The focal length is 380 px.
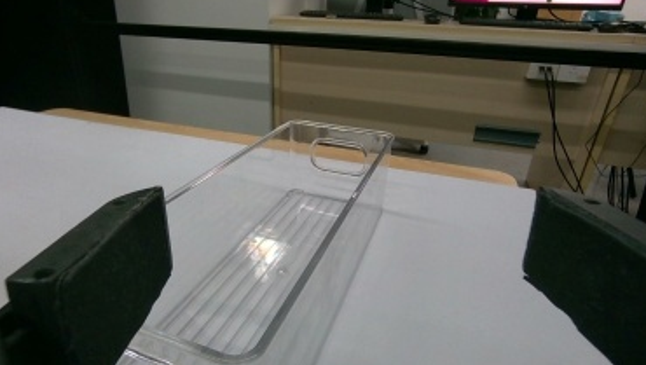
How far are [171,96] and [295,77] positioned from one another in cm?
61.6

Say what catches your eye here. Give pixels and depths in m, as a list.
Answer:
- bin (294, 247): 0.293 m

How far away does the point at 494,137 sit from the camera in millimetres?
1400

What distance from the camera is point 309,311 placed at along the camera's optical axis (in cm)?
16.6

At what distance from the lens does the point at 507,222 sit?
34.4 cm

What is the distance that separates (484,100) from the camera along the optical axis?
1.359m

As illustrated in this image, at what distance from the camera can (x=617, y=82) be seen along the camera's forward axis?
1.209 meters

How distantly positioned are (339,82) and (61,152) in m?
1.172

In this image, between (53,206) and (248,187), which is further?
(53,206)

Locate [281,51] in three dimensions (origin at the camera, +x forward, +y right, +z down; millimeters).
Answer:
(1518, -167, -530)

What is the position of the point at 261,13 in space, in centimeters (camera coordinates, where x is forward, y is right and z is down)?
(144.8, -24.1, -65.7)

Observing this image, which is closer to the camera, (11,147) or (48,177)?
(48,177)

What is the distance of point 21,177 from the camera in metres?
0.386

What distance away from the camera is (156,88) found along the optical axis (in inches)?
68.28

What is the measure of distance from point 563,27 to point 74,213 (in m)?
1.552

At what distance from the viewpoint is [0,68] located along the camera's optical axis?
1306 mm

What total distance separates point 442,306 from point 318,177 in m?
0.167

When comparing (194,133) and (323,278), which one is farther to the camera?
(194,133)
